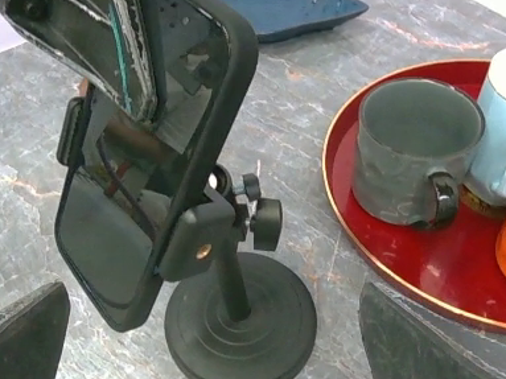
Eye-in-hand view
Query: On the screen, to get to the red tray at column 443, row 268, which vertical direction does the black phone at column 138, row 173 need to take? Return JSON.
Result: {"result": "down"}
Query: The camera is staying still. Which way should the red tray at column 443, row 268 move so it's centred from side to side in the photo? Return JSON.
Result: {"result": "left"}
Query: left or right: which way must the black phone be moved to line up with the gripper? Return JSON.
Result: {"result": "right"}
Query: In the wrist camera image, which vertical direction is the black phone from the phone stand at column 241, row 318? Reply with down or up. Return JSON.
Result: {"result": "up"}
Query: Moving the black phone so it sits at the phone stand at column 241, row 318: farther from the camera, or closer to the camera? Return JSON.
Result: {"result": "farther"}
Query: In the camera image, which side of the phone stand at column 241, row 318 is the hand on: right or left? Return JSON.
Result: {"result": "left"}
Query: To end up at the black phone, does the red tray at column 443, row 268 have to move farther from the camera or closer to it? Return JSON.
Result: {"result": "closer"}
